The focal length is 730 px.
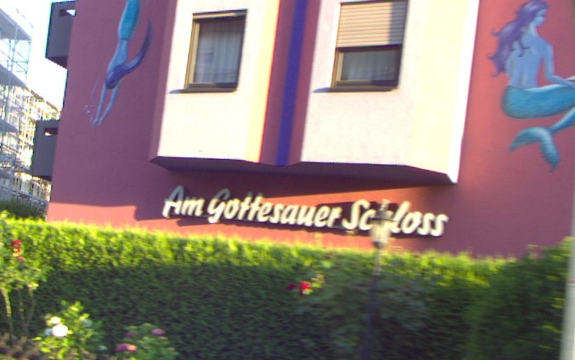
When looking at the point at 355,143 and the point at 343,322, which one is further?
the point at 355,143

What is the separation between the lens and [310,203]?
13.2m

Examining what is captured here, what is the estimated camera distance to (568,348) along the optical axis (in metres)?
5.78

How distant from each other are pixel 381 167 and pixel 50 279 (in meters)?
5.31

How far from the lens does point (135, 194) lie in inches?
569

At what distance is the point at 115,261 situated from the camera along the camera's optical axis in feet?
32.6

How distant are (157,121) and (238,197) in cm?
201

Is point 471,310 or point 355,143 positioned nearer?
point 471,310

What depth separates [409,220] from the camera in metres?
12.3

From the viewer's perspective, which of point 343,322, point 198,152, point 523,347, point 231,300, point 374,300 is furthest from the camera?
point 198,152

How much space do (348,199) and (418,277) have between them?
460 cm

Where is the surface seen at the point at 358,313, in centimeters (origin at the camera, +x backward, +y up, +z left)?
(-761, -134, -72)

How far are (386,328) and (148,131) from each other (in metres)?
8.30

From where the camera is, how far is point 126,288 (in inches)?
387

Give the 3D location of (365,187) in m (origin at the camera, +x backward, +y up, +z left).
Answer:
(-12.86, -0.14, -1.27)

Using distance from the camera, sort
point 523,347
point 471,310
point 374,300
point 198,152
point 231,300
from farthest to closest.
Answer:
point 198,152, point 231,300, point 471,310, point 374,300, point 523,347

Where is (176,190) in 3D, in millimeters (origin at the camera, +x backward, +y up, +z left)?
(-13963, -175, 2153)

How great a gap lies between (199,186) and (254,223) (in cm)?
135

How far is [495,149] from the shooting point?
1228 centimetres

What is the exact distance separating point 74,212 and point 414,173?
281 inches

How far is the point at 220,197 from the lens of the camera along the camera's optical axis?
13.6 m

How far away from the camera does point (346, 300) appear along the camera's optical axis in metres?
7.70

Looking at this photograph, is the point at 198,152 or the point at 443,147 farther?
the point at 198,152
